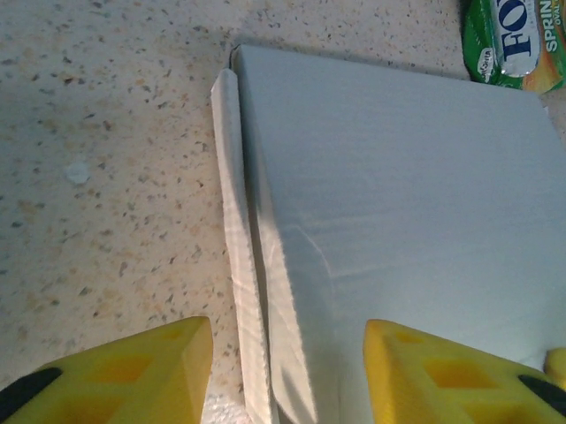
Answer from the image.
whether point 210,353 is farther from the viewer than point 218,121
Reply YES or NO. NO
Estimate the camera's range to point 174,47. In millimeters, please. Roughly 138 mm
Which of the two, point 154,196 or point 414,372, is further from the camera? Point 154,196
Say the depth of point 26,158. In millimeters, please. Roughly 111 mm
